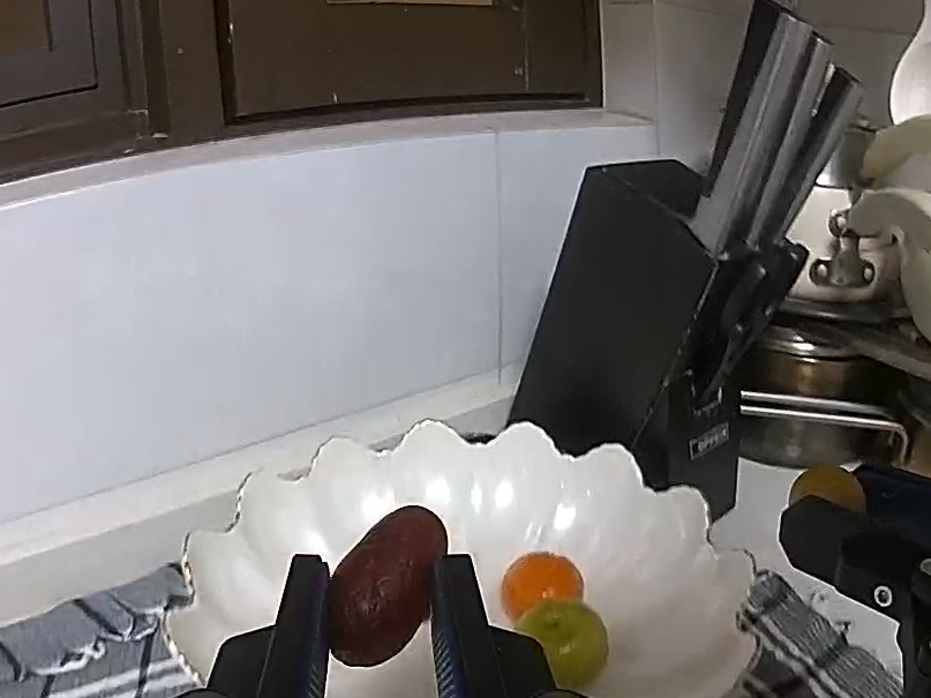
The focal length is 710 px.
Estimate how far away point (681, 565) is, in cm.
35.1
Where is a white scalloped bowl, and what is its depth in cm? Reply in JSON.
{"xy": [666, 534], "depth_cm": 36.9}
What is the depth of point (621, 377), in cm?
41.5
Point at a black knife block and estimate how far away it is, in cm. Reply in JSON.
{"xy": [666, 327], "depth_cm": 37.4}
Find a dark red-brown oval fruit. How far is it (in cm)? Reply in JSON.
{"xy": [385, 586], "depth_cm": 11.9}
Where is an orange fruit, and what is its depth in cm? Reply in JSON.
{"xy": [541, 583], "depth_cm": 35.7}
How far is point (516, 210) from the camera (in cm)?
51.5
